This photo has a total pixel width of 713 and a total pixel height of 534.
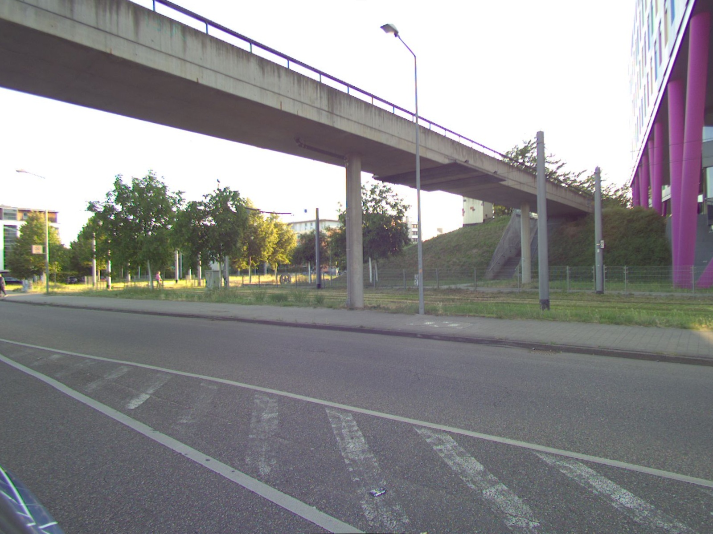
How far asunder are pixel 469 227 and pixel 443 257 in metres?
6.32

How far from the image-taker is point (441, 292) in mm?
27087

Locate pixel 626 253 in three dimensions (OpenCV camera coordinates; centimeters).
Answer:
(1926, -93, 3133)

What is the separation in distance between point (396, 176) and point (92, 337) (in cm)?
1464

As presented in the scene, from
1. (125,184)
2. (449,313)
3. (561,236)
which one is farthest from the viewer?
(561,236)

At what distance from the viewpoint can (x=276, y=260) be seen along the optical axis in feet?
194

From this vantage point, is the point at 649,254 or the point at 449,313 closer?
the point at 449,313

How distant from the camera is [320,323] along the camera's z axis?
42.8ft

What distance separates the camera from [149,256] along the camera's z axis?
27.2 meters

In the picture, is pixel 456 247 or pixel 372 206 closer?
pixel 372 206

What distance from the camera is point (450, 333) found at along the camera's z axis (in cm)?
1055

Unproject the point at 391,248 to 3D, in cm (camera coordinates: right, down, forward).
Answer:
(263, -135, 3360)

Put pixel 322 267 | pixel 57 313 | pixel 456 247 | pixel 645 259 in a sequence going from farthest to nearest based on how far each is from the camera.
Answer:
pixel 456 247 → pixel 322 267 → pixel 645 259 → pixel 57 313

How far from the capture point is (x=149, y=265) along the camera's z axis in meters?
29.8

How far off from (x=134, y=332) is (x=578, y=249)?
3244 centimetres

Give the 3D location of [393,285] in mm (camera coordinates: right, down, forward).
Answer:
(2875, 1418, 33966)

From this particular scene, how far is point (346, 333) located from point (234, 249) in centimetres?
1436

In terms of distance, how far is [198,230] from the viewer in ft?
75.4

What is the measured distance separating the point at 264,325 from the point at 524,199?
73.1 ft

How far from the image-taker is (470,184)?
2364cm

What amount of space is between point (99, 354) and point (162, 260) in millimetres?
21050

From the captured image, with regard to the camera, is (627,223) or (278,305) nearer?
(278,305)

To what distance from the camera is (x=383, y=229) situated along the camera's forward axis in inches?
1306
